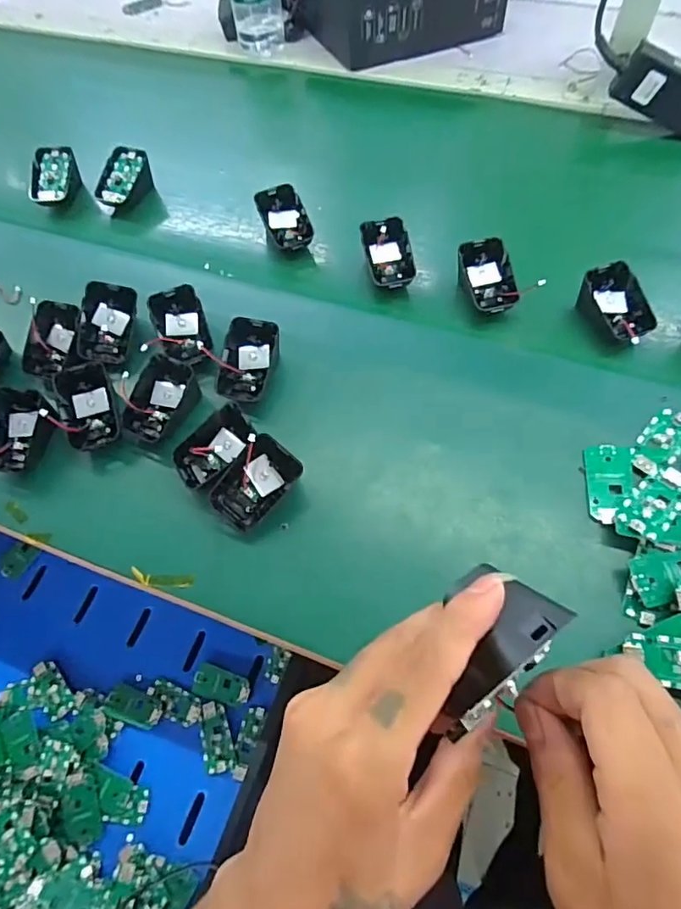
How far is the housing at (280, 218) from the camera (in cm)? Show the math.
Opposite edges: (273, 186), (297, 252)
True span ≈ 7.2 cm
Span in the image = √((297 − 273)² + (252 − 186)²) = 70 px
Focal length ≈ 520 px
Distance = focal length × true span / span in the image = 520 × 7.2 / 70 = 53.5 cm
